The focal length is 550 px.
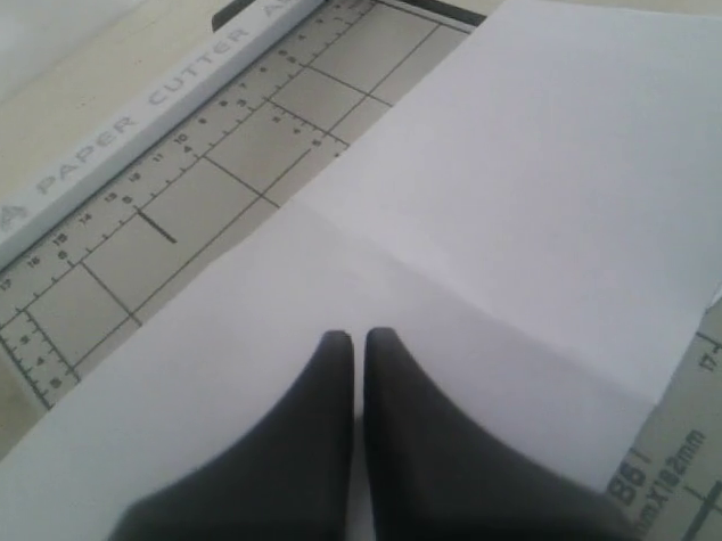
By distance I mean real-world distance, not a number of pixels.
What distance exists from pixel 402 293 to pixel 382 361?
4.0 centimetres

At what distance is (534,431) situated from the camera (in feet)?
0.379

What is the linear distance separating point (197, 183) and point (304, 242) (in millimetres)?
48

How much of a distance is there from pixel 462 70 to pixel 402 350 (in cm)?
11.1

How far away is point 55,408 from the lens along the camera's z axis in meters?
0.146

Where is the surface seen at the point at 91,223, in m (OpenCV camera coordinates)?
(-0.087, -0.015, 0.177)

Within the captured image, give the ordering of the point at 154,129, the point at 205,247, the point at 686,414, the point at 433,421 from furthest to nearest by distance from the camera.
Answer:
the point at 154,129
the point at 205,247
the point at 686,414
the point at 433,421

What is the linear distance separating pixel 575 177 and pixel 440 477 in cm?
11.0

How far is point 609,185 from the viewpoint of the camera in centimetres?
14.6

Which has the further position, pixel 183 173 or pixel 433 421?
pixel 183 173

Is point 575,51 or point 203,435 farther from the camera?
point 575,51

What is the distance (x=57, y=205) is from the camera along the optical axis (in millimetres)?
177

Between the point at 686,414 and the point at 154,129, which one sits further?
the point at 154,129

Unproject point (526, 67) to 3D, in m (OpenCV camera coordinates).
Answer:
(0.053, -0.065, 0.175)

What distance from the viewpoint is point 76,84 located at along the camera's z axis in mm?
282

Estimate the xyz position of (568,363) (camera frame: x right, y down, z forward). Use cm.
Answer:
(4.5, 2.0, 12.3)

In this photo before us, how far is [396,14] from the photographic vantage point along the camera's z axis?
0.203 metres

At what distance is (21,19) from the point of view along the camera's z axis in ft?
0.913

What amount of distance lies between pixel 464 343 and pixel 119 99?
22.5cm

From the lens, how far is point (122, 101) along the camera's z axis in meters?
0.268

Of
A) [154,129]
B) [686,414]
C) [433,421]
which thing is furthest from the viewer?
[154,129]

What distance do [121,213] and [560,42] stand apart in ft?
0.503

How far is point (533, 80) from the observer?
171mm
